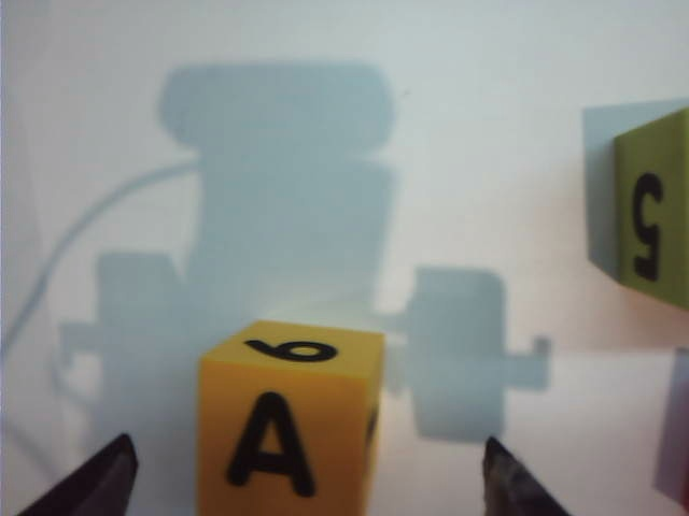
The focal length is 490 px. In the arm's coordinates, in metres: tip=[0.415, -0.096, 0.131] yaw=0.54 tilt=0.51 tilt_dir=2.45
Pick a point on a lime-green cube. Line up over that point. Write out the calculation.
Lime-green cube: pixel (651, 153)
Going straight down, the gripper lands at: (347, 391)
Offset right in the image: about 0.084 m
Offset up in the image: about 0.070 m
Image right, in the arm's axes = (cos(yaw), sin(yaw)) = (cos(0.54), sin(0.54)) = (0.858, 0.514)
Image up, in the arm's axes = (-sin(yaw), cos(yaw)) = (-0.514, 0.858)
Move = offset right * image right + offset up * image up = 0.084 * (0.858, 0.514) + 0.070 * (-0.514, 0.858) = (0.036, 0.103) m
Target = tip + move = (0.415, -0.096) + (0.036, 0.103) = (0.451, 0.007) m
Distance to move = sqrt(0.036^2 + 0.103^2) = 0.109 m
Lined up already (within 0.02 m)? 0.109 >= 0.02, so no
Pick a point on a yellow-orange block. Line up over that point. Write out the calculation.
Yellow-orange block: pixel (287, 391)
Going straight down, the gripper lands at: (347, 391)
Offset right in the image: about -0.017 m
Offset up in the image: about -0.001 m
Image right, in the arm's axes = (cos(yaw), sin(yaw)) = (cos(0.54), sin(0.54)) = (0.858, 0.514)
Image up, in the arm's axes = (-sin(yaw), cos(yaw)) = (-0.514, 0.858)
Move = offset right * image right + offset up * image up = -0.017 * (0.858, 0.514) + (-0.001) * (-0.514, 0.858) = (-0.014, -0.010) m
Target = tip + move = (0.415, -0.096) + (-0.014, -0.010) = (0.401, -0.106) m
Distance to move = sqrt((-0.014)^2 + (-0.010)^2) = 0.017 m
Lined up already (within 0.02 m)? 0.017 < 0.02, so yes
